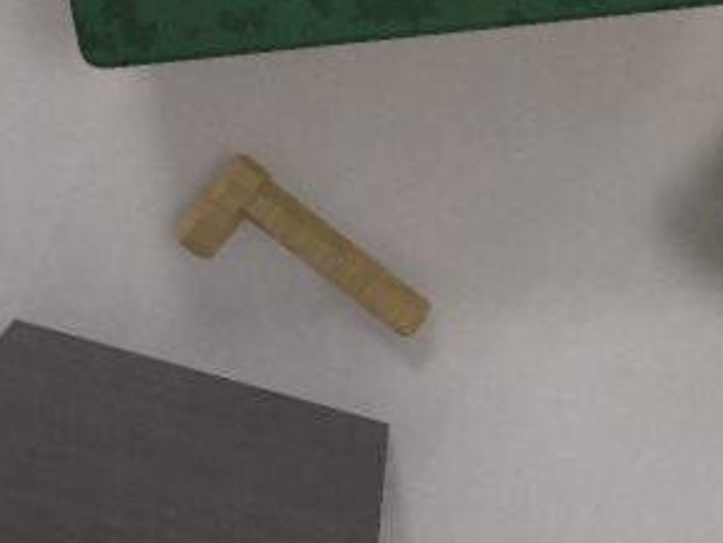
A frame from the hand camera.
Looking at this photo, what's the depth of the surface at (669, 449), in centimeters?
25.8cm
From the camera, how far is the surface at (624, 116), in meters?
0.241m
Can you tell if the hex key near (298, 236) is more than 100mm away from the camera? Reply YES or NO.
YES
